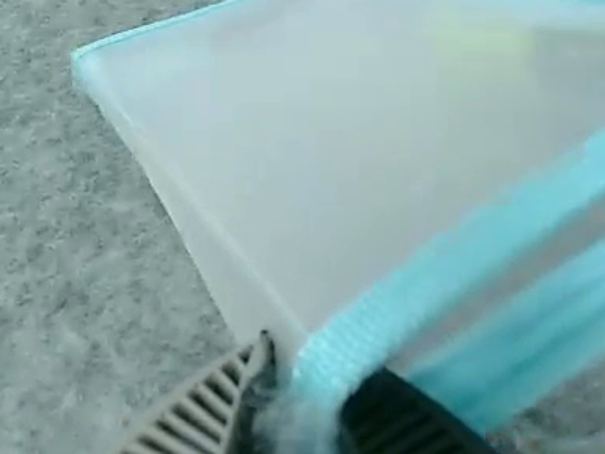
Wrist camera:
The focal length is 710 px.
[request] Estimate the real-world distance between the pouch @ (376,121) and pixel (296,421).
[reply] About 12.5 centimeters.
[request] I want the depth gap: how far behind the pouch @ (376,121) is pixel (239,35)?
[reply] About 4.9 centimeters.
[request] How far into the scene is pixel (480,451), counting from the camera?
[reply] About 9.4 centimeters.
